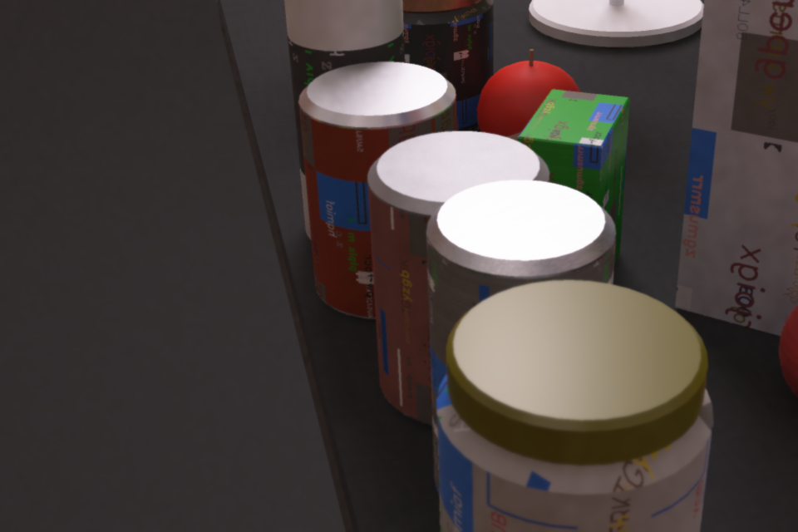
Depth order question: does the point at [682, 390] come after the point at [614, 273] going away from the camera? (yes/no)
No.

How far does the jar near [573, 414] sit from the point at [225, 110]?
About 276.7 centimeters.

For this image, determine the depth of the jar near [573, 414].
About 29.6 centimeters.

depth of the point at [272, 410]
About 190.5 centimeters.

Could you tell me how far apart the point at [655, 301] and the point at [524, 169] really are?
About 14.0 centimeters.

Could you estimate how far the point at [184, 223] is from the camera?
About 247.2 centimeters.

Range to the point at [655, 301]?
About 33.9 centimeters.

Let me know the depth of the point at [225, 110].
About 298.6 centimeters.

